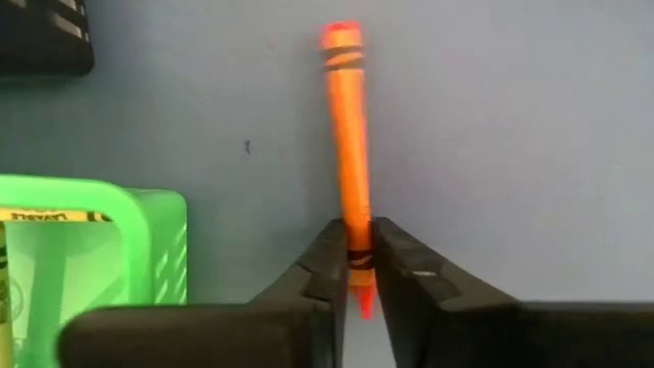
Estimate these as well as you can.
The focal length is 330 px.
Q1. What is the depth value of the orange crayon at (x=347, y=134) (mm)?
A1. 94

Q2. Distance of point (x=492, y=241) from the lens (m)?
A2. 0.111

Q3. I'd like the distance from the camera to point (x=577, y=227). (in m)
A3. 0.111

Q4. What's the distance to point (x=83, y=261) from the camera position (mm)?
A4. 106

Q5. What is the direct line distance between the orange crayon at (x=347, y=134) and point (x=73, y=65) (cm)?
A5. 8.1

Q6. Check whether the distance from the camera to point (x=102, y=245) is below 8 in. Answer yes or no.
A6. Yes.

